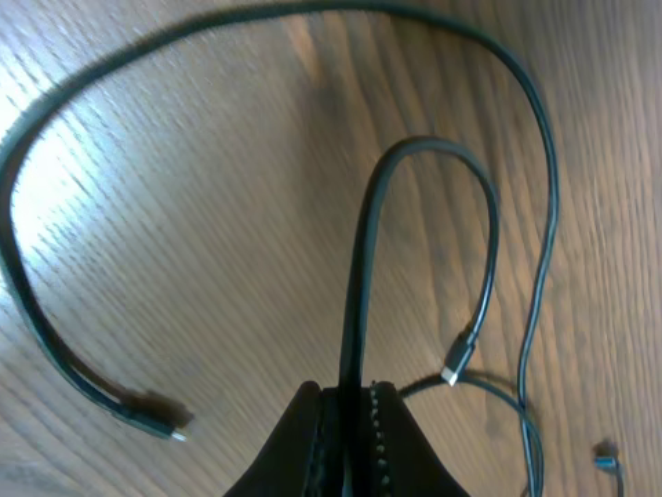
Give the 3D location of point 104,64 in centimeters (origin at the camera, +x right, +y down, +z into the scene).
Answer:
(-7.4, -6.0, 14.8)

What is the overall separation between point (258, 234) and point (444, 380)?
0.136m

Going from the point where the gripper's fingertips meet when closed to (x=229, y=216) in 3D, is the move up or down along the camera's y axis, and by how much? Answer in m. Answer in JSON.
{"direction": "up", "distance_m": 0.047}

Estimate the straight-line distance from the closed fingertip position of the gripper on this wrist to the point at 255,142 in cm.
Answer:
11.0

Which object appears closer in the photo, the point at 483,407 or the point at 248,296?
the point at 248,296

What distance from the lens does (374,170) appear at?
0.186 m

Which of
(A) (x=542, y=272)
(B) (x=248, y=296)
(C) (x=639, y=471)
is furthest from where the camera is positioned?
(C) (x=639, y=471)

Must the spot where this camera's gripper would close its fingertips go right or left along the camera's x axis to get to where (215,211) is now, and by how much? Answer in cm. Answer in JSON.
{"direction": "left", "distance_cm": 4.8}

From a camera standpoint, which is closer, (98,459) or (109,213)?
(109,213)

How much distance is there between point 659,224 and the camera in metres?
0.244

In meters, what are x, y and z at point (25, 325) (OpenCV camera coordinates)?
(-0.117, 0.029, 0.175)

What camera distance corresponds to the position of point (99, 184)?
0.162m

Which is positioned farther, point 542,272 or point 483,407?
point 483,407

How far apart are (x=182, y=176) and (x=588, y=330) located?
24.3cm

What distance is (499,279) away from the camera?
0.228 m

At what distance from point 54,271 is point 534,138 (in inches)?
8.15

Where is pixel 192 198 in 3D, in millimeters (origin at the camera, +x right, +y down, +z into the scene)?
(-52, -19, 172)

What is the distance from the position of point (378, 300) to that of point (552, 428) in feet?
0.576

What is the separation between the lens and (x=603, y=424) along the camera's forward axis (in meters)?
0.306

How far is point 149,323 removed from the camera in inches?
7.39

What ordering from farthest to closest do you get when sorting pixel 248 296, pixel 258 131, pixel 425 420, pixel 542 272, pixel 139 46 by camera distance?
pixel 425 420
pixel 542 272
pixel 248 296
pixel 258 131
pixel 139 46

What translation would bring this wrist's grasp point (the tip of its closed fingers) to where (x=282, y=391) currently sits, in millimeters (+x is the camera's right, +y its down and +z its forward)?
(-27, 36, 124)

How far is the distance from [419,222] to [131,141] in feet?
0.398

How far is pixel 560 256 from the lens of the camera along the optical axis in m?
0.233

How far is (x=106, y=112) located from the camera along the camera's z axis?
0.506ft

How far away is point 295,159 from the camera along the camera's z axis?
0.177 meters

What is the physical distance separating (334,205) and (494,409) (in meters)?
0.171
